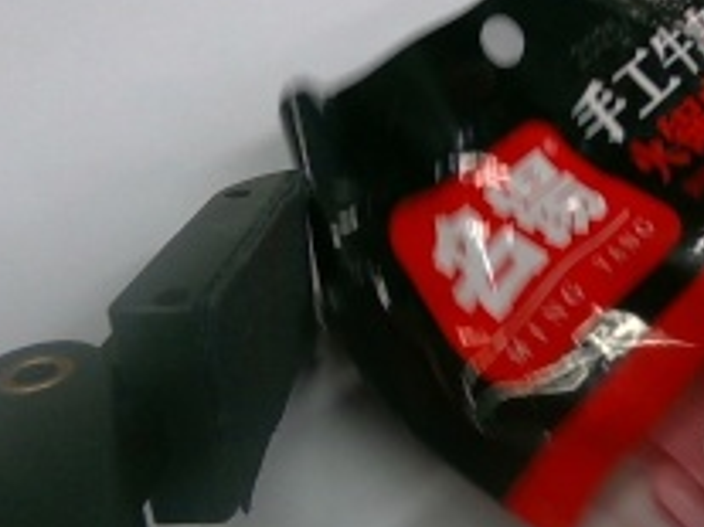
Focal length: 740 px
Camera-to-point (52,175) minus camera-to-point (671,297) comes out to 2.1 cm.
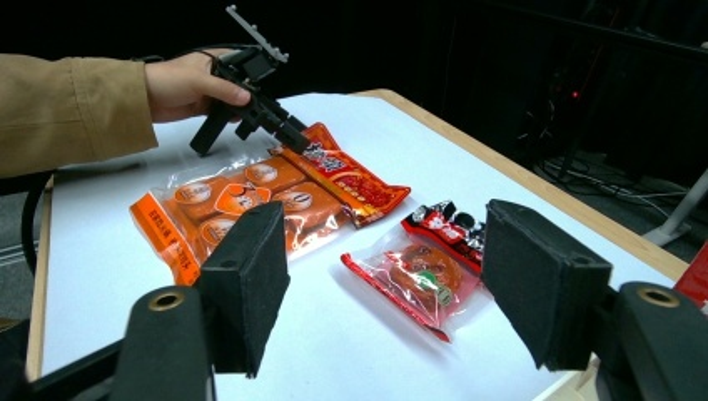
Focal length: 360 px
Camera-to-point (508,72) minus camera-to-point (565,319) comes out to 144.2 cm.
